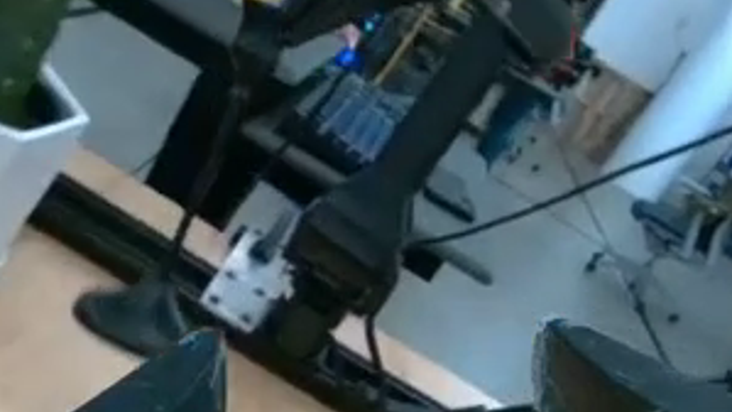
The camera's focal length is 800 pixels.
which nearer pixel (45, 231) or pixel (689, 116) - Pixel (45, 231).
3D dist pixel (669, 91) to pixel (45, 231) - 537 cm.
farther from viewpoint pixel (407, 1) vs pixel (669, 91) - Pixel (669, 91).
measured depth of pixel (162, 6) - 92 cm.
